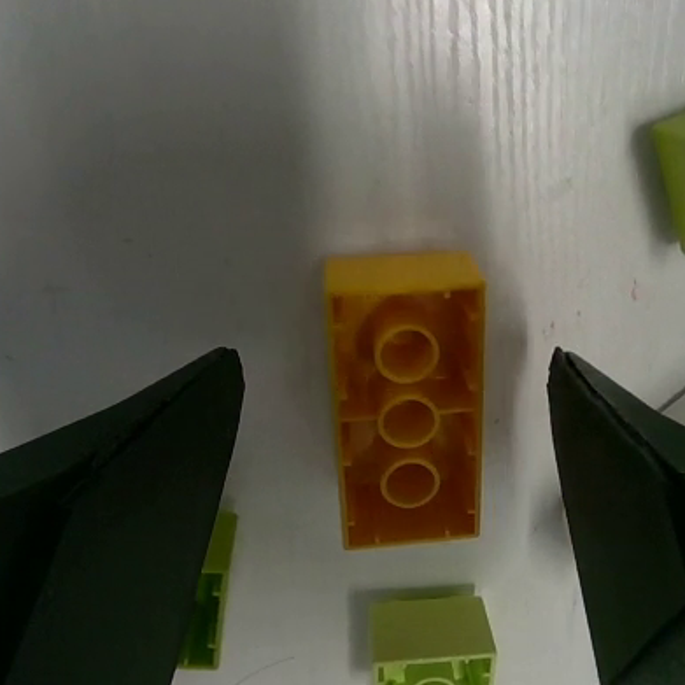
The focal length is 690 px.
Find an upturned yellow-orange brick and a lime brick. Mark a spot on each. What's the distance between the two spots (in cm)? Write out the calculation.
Upturned yellow-orange brick: pixel (405, 405), depth ≈ 14.7 cm
Lime brick: pixel (431, 640), depth ≈ 17.6 cm
Gap in the image plane ≈ 6.6 cm
Depth gap = 17.6 − 14.7 = 2.9 cm
Total distance = √(gap in the image plane² + depth gap²) = √(6.6² + 2.9²) = 7.2 cm
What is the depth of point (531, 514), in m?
0.186
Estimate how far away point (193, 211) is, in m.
0.145
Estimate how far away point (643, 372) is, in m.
0.174
